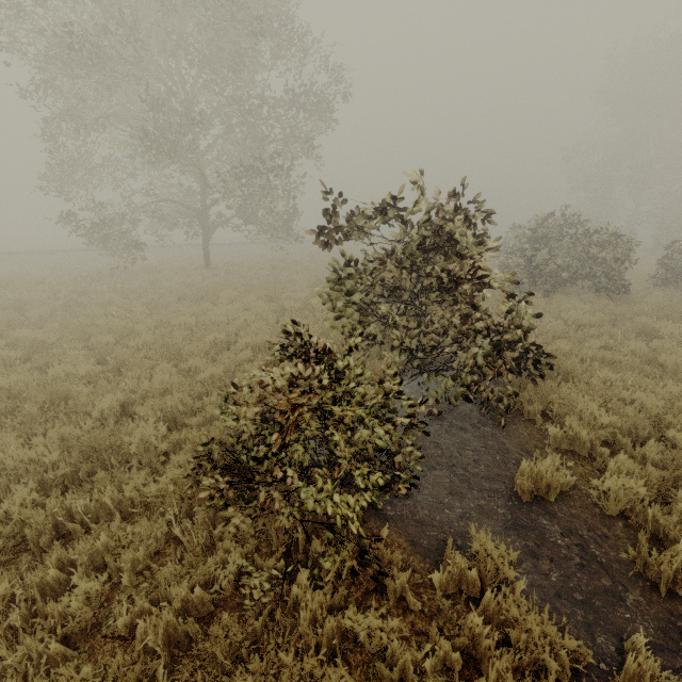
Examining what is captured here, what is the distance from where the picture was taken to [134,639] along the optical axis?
108 inches

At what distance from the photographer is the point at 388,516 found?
3.98m

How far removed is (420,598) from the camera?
310 cm

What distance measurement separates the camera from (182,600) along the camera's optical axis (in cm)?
283

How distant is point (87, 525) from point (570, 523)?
5.45 metres

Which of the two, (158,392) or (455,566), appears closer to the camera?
(455,566)

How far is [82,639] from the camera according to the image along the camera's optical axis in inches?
109

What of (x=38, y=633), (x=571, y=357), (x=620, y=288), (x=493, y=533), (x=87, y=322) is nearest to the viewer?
(x=38, y=633)

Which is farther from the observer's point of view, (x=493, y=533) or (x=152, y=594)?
(x=493, y=533)

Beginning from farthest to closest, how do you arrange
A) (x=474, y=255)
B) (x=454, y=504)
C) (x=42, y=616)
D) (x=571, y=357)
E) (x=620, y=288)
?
(x=620, y=288), (x=571, y=357), (x=474, y=255), (x=454, y=504), (x=42, y=616)

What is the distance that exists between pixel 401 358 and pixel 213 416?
393 cm

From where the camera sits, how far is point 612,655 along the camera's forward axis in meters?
2.71

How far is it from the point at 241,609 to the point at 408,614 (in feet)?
4.83

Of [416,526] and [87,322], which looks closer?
[416,526]

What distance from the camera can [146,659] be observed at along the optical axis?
260 cm

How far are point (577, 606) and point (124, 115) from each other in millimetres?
25472

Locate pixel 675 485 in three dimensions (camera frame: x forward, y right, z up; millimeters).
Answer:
(4180, 4095, -1770)

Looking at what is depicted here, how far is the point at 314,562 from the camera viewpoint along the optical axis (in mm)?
3352

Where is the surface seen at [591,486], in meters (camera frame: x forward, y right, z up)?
(4.41, 3.24, -1.88)

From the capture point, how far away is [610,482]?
3752 mm

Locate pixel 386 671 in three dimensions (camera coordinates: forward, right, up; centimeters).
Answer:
(247, 33, -240)

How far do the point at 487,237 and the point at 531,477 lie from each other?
3.84m

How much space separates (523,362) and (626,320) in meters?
8.18
